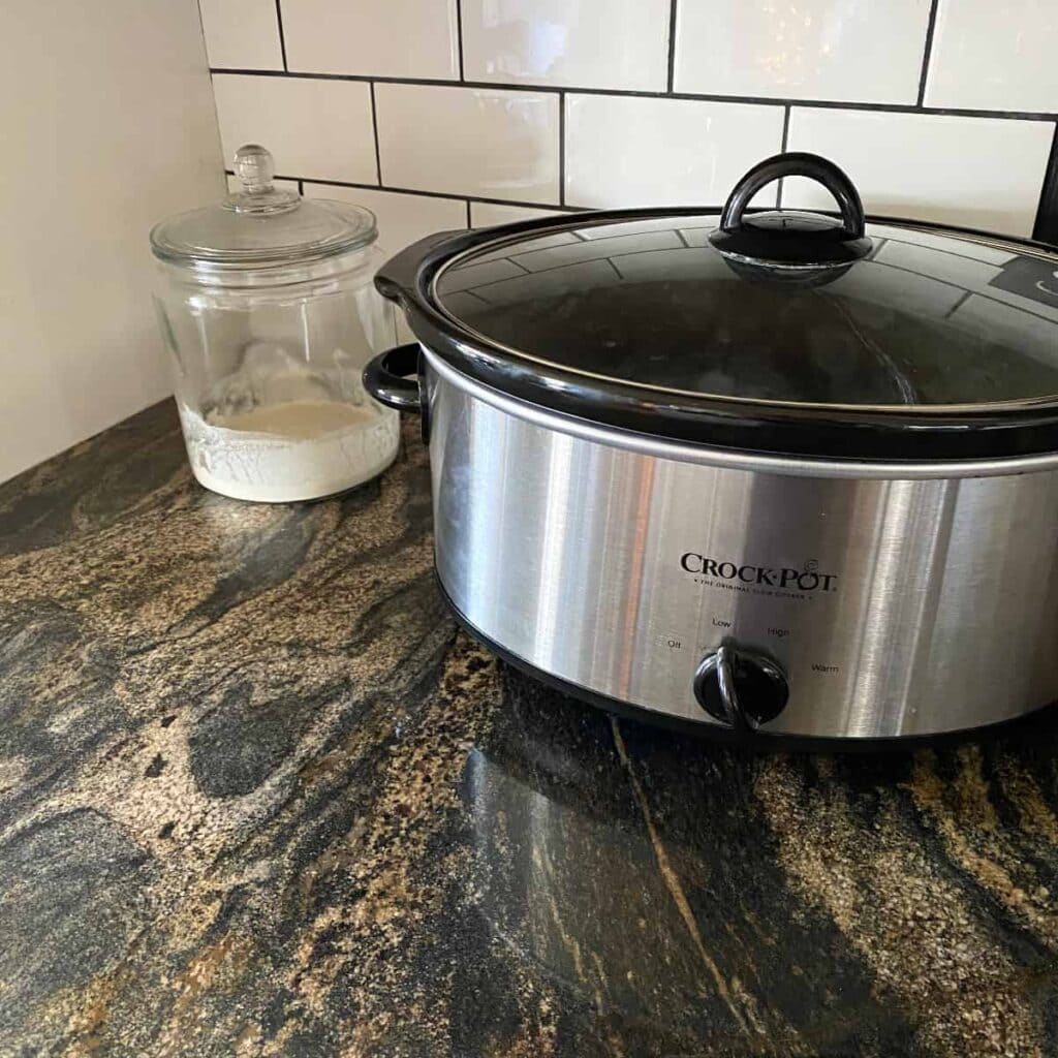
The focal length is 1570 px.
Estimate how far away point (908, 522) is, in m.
0.726
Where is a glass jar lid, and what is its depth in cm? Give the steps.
Position in the image: (262, 224)
Edge pixels: (150, 232), (372, 218)
Size in pixels = sqrt((372 - 150)^2 + (232 - 218)^2) = 222 px
Real size ≈ 14.4 cm
Distance = focal length * real size / size in pixels = 1570 * 14.4 / 222 = 101.8 cm
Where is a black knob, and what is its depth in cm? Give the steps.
Position in the image: (791, 227)
Edge pixels: (709, 236), (864, 217)
Size in pixels = sqrt((864 - 709)^2 + (236 - 217)^2) = 156 px
Real size ≈ 8.1 cm
Distance = focal length * real size / size in pixels = 1570 * 8.1 / 156 = 81.5 cm
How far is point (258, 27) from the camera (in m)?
1.130
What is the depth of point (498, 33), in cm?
104.1
